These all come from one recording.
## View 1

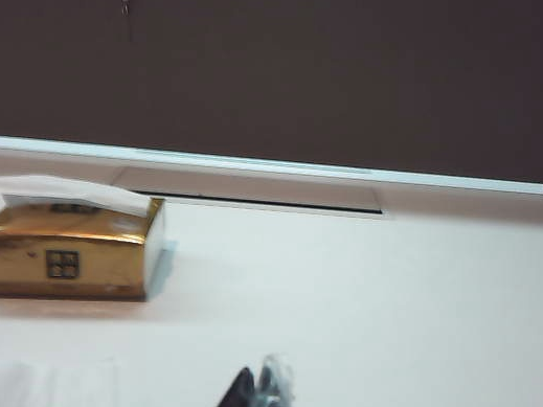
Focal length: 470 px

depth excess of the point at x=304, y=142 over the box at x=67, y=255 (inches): 12.7
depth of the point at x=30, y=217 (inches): 16.6
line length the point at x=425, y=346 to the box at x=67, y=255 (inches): 12.2
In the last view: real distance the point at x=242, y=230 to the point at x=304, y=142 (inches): 8.6
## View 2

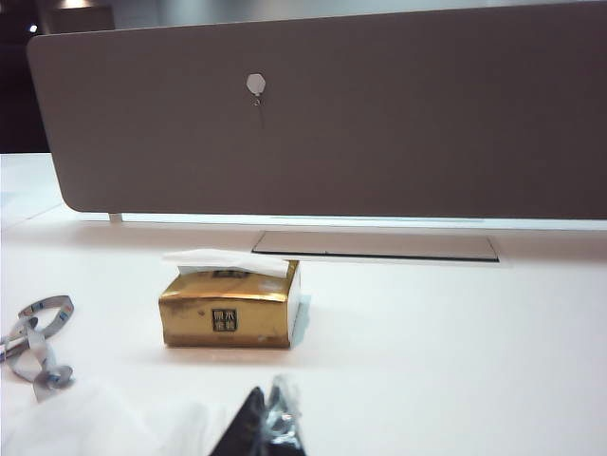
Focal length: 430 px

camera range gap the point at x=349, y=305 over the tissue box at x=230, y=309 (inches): 3.6
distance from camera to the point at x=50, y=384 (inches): 15.7
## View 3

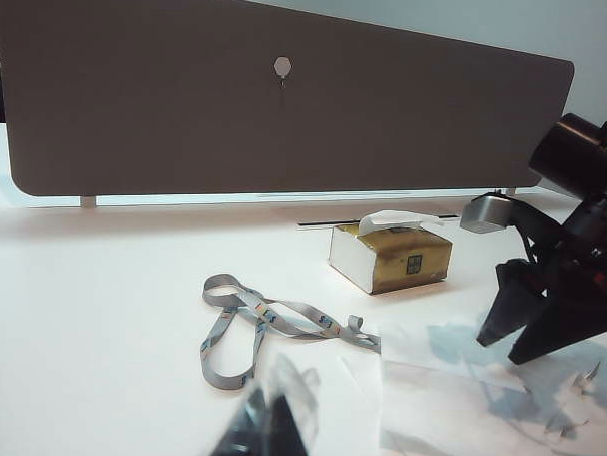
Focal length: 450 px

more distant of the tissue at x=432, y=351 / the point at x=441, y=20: point at x=441, y=20
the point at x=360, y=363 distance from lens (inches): 17.1
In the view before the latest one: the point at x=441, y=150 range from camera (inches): 27.2
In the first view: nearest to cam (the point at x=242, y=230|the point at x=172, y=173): point at x=242, y=230
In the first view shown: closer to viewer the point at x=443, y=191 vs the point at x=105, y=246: point at x=105, y=246
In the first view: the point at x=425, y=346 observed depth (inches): 15.8
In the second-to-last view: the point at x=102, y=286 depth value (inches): 23.7
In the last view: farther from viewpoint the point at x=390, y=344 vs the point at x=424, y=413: point at x=390, y=344
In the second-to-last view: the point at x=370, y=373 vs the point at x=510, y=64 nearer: point at x=370, y=373
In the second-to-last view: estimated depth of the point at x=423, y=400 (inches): 14.7
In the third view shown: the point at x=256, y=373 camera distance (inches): 15.9
